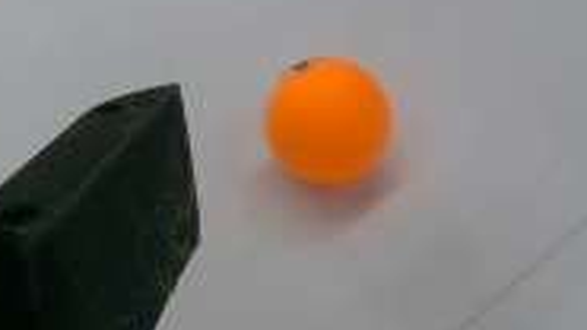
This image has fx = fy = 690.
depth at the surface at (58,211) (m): 0.07
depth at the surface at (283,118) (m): 0.21
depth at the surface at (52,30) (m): 0.29
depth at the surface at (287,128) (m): 0.21
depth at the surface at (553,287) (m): 0.20
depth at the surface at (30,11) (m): 0.30
